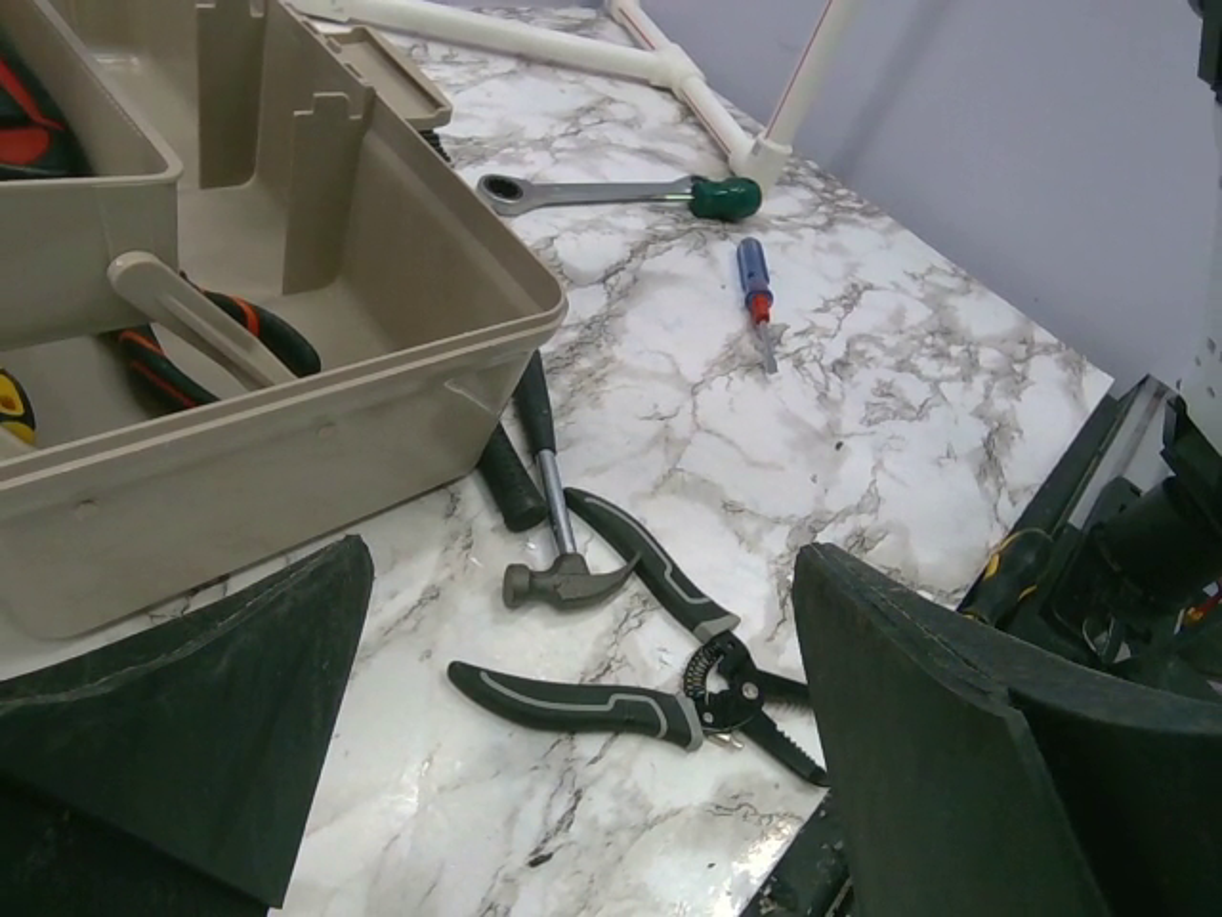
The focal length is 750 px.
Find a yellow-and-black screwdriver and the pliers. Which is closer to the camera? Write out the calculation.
Yellow-and-black screwdriver: pixel (1016, 564), depth ≈ 44.0 cm
Pliers: pixel (680, 717), depth ≈ 30.3 cm
Comparison: 30.3 < 44.0
Closer: pliers
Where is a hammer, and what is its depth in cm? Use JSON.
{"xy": [566, 583], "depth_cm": 32.2}
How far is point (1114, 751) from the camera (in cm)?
5.6
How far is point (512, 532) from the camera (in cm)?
34.8
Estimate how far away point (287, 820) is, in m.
0.111
